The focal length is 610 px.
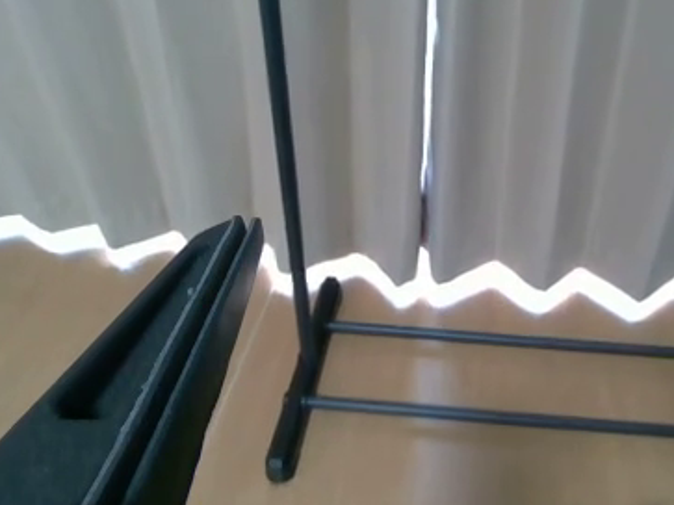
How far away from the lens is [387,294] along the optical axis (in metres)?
1.136

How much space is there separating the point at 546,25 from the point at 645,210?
1.155 feet

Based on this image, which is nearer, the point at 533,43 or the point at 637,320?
the point at 533,43

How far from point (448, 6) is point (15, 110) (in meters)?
0.761

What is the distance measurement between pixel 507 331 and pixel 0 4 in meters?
0.944

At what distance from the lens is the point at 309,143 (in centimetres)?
101.3

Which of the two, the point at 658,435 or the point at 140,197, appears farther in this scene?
the point at 140,197

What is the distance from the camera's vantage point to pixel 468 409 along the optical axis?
0.905 metres

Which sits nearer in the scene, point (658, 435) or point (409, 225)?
point (658, 435)

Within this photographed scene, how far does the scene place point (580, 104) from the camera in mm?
860

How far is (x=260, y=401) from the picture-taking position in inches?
37.98

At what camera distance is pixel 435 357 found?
0.999m

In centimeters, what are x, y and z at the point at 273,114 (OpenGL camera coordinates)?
(-7.0, 16.1, -72.4)

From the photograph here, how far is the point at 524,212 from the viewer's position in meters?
1.013

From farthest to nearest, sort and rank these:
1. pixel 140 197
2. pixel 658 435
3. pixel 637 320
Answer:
1. pixel 140 197
2. pixel 637 320
3. pixel 658 435

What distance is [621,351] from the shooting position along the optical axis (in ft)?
3.160

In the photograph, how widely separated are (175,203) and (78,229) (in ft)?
0.732

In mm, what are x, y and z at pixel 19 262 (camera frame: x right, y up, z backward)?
(-605, -19, -1283)

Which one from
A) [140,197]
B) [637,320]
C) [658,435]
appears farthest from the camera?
[140,197]

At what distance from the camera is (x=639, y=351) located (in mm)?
956

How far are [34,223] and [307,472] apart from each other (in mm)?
779

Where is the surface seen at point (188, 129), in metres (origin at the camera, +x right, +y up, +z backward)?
(-0.239, 0.205, -1.054)

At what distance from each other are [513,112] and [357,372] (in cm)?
48.4
